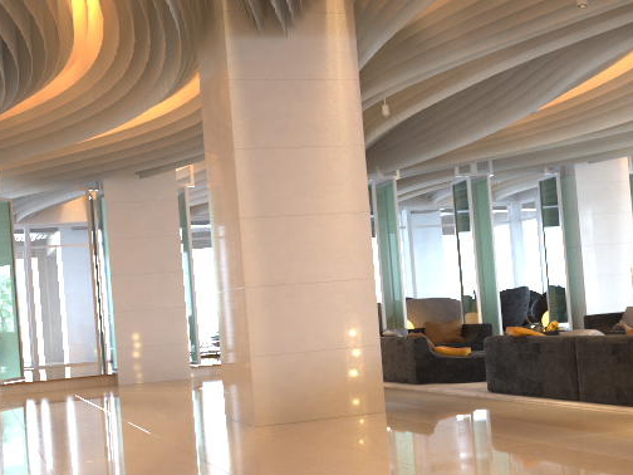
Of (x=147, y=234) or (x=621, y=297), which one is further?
(x=621, y=297)

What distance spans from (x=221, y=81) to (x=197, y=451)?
365 cm

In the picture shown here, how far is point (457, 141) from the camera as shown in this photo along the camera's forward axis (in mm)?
18393

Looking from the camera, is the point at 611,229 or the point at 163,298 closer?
the point at 163,298

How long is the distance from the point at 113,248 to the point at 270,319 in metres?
9.69

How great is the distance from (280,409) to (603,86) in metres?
8.54

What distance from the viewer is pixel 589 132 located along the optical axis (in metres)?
17.8

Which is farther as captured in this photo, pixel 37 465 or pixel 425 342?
pixel 425 342

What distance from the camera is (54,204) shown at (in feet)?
75.6

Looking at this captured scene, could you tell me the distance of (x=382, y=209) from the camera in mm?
21736

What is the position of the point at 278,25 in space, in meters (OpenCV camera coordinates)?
(-0.34, -1.93, 10.33)

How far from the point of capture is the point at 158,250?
767 inches

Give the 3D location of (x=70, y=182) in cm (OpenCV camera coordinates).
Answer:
(-425, -94, 1970)

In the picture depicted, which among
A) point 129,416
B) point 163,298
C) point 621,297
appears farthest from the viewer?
point 621,297

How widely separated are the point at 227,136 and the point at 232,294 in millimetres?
1469

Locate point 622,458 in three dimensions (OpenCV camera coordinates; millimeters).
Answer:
(1765, 1272, 6295)

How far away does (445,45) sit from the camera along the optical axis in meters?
11.7

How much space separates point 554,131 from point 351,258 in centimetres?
899

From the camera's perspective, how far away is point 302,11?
401 inches

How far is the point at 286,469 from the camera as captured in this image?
7044 mm

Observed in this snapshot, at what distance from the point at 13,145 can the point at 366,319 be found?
7904 mm

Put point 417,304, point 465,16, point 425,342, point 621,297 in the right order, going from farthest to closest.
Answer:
point 417,304, point 621,297, point 425,342, point 465,16

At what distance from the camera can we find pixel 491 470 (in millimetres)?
6256
